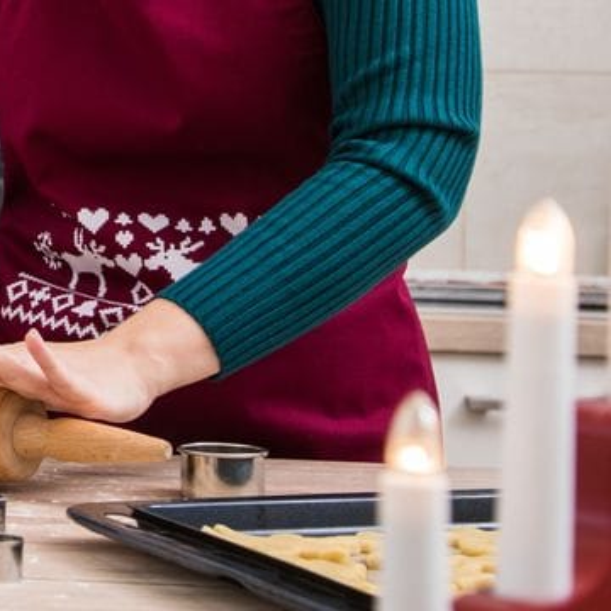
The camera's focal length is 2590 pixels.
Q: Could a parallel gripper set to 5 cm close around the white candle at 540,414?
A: yes
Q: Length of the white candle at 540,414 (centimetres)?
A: 16.0
